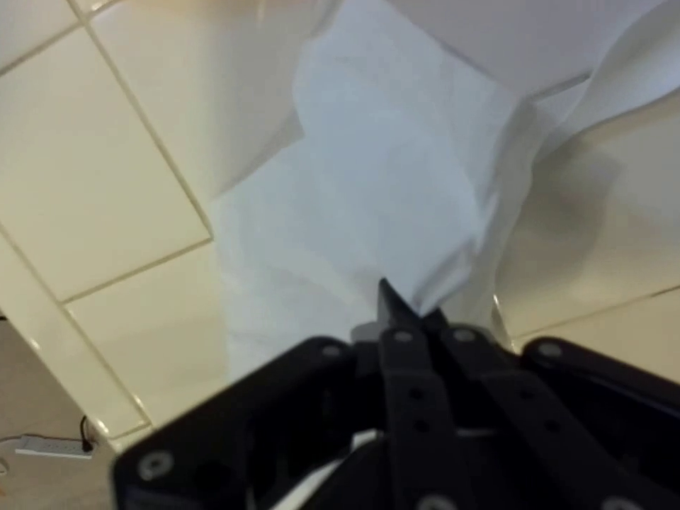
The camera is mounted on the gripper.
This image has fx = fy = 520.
### Need the farther of the spot at [163, 414] and the spot at [562, 36] from the camera.
the spot at [163, 414]

### How far into the scene is the spot at [299, 237], counting from the camera?
9 inches

### I need to know if the spot at [205, 358] is closer than 16 inches to the camera. Reply YES or NO.
YES

### camera to the spot at [423, 335] distance pls
5 inches

